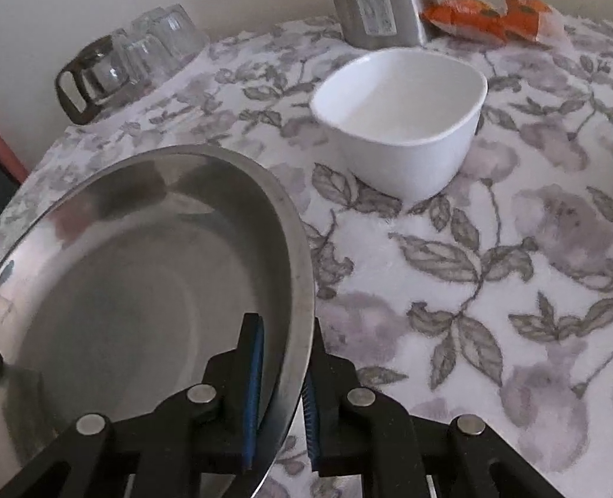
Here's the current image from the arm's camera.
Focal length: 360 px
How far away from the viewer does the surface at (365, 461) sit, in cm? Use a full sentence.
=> Seen from the camera, the surface at (365, 461) lies at a depth of 6.7 centimetres.
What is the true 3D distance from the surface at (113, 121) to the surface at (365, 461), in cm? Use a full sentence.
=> A straight line from the surface at (113, 121) to the surface at (365, 461) would be 54.0 centimetres long.
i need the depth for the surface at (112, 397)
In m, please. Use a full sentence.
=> The z-distance from the camera to the surface at (112, 397) is 0.155 metres.
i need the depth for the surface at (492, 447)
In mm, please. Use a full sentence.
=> Measured from the camera, the surface at (492, 447) is 61 millimetres away.
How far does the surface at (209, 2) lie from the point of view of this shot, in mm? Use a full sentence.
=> The camera sees the surface at (209, 2) at a depth of 518 millimetres.
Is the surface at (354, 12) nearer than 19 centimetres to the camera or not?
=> No
